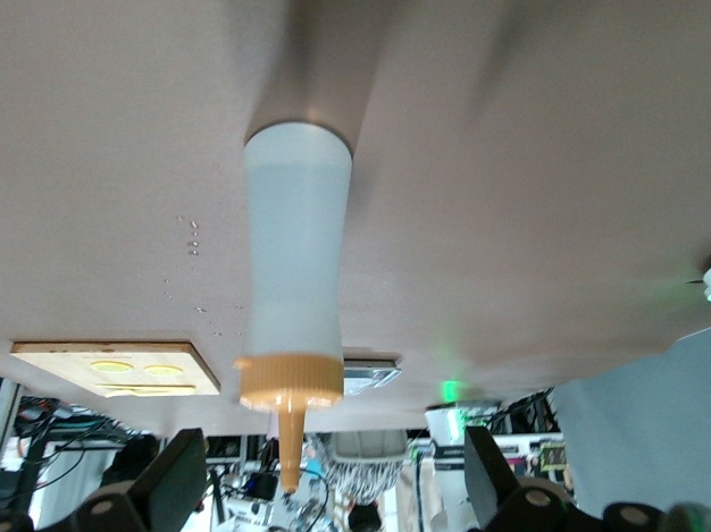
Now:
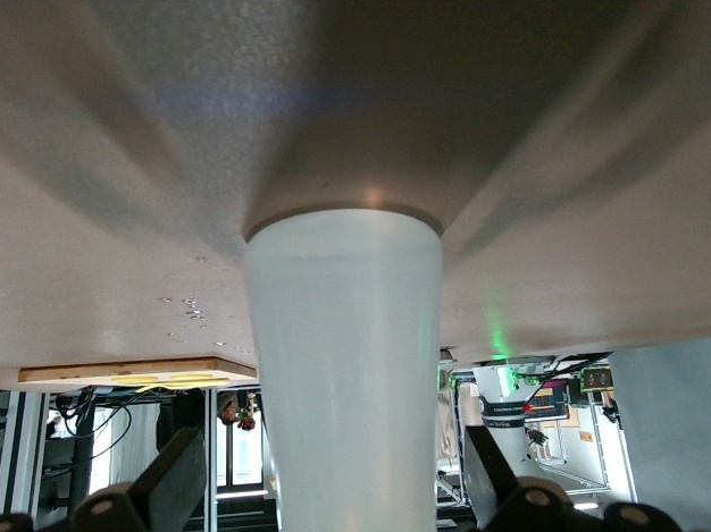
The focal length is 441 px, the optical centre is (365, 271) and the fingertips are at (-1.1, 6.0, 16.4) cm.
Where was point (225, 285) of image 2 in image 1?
[225, 204]
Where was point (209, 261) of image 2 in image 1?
[219, 169]
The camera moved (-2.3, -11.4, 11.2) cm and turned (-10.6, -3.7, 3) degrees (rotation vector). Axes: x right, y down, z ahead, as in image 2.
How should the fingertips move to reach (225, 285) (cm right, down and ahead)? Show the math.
Match in image 1: (225, 204)
Lens distortion: small
Corrected for the turn = (225, 204) rotated by (10.6, 3.7, -3) degrees = (245, 126)
Disparity in y = 126 - 285 = -159 px
Pixels from centre = 126 - 271 = -145 px
Depth = (focal length × move down - pixels from centre × move ahead) / disparity = (441 × (-11.4) - (-145) × 11.2) / (-159) = (-5027.4 - (-1624)) / (-159) = -3403.4 / (-159) = 21.4 cm
Right of the camera = (x - centre x) × depth / focal length = (225 - 365) × 21.4 / 441 = -6.8 cm
Down from the camera = (y - centre y) × depth / focal length = (285 - 271) × 21.4 / 441 = 0.7 cm
Offset = (right, down, depth) - fingertips = (-6.8, 0.7, 21.4) - (-1.1, 6.0, 16.4) = (-5.7, -5.3, 5.0) cm
Would the fingertips close on that exact spot? no
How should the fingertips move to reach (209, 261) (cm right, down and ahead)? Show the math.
Match in image 1: (219, 169)
Lens distortion: small
Corrected for the turn = (219, 169) rotated by (10.6, 3.7, -3) degrees = (235, 89)
Disparity in y = 89 - 261 = -172 px
Pixels from centre = 89 - 271 = -182 px
Depth = (focal length × move down - pixels from centre × move ahead) / disparity = (441 × (-11.4) - (-182) × 11.2) / (-172) = (-5027.4 - (-2038.4)) / (-172) = -2989 / (-172) = 17.4 cm
Right of the camera = (x - centre x) × depth / focal length = (209 - 365) × 17.4 / 441 = -6.2 cm
Down from the camera = (y - centre y) × depth / focal length = (261 - 271) × 17.4 / 441 = -0.4 cm
Offset = (right, down, depth) - fingertips = (-6.2, -0.4, 17.4) - (-1.1, 6.0, 16.4) = (-5.1, -6.4, 1.0) cm
Would the fingertips close on that exact spot? no
